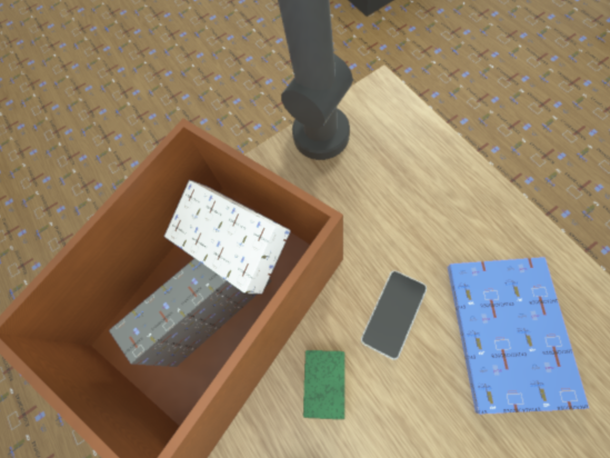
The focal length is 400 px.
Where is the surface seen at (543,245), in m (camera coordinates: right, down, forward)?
(0.433, 0.028, 0.721)

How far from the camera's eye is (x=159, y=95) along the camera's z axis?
1.965 meters

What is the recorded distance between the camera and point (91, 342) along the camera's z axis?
725 millimetres

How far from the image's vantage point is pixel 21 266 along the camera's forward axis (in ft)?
5.594

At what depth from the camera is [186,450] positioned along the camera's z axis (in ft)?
1.648

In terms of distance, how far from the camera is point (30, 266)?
170.1cm

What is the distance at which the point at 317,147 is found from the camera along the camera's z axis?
79.4 cm

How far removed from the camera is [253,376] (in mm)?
616

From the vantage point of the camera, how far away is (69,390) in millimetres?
524

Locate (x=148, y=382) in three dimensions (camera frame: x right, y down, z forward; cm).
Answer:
(-27.0, 26.5, 69.8)

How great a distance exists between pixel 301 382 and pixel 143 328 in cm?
27.5

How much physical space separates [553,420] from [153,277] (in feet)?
2.354

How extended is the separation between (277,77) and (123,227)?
1517 millimetres

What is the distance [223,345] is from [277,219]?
0.243 m

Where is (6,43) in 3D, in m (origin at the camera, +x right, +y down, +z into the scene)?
(-1.668, -1.034, 2.190)

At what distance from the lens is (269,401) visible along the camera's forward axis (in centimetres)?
67.3

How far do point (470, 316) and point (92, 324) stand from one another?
0.645 meters

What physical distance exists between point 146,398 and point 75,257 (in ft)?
0.893
